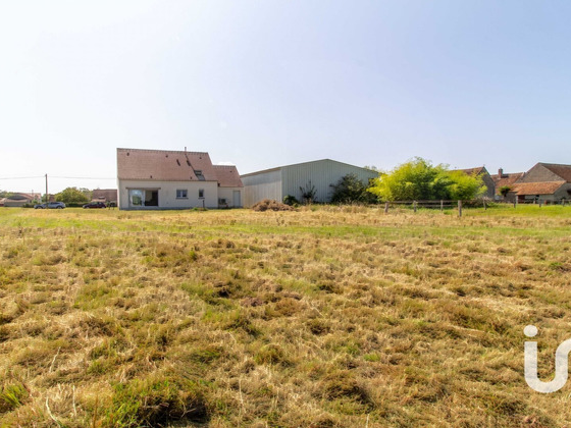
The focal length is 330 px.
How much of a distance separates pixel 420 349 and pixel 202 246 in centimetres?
529

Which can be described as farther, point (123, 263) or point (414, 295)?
point (123, 263)

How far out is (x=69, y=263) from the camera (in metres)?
5.43

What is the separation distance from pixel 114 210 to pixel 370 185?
23.3m

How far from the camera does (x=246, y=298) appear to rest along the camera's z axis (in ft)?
14.3

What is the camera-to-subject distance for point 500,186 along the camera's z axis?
5822 centimetres

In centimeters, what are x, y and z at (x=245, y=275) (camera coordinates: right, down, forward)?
(-68, 100, 526)

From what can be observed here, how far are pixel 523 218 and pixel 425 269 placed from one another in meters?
13.0

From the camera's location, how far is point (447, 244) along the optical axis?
8629 millimetres

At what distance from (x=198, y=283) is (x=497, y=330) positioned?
12.2 feet

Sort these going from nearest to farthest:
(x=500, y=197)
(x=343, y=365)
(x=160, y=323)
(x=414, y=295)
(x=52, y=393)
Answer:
1. (x=52, y=393)
2. (x=343, y=365)
3. (x=160, y=323)
4. (x=414, y=295)
5. (x=500, y=197)

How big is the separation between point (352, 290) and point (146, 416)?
332cm

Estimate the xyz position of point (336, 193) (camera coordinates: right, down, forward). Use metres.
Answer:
(4.74, -1.97, 31.47)

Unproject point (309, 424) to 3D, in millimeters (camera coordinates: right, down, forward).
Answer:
(146, 1365, 2133)

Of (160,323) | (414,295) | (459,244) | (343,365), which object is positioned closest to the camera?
(343,365)

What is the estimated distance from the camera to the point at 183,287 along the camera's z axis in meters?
4.58

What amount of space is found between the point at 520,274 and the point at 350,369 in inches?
184

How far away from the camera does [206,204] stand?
1260 inches

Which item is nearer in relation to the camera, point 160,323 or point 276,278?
point 160,323

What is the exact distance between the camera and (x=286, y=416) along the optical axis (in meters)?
2.17

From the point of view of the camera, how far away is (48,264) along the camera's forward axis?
534 centimetres

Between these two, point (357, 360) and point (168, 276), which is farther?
point (168, 276)

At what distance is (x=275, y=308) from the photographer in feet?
13.2
